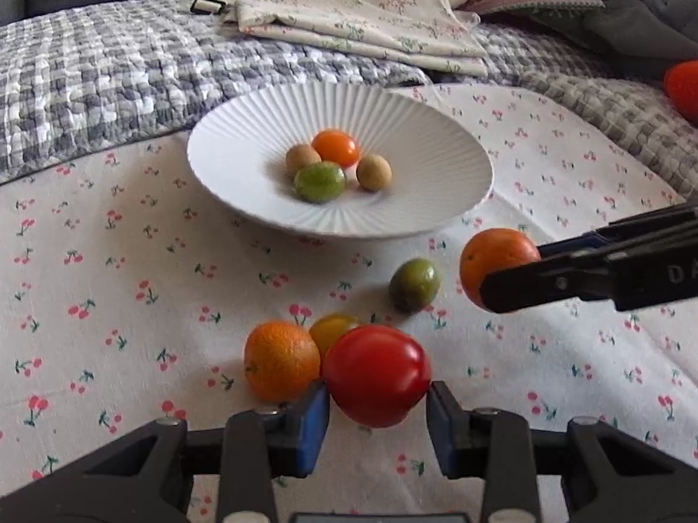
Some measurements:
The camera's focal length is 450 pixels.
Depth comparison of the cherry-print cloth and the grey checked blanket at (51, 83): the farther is the grey checked blanket.
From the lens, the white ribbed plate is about 351 mm away.
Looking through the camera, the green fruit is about 243 mm away.
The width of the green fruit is 31 mm.
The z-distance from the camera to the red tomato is 137 mm.
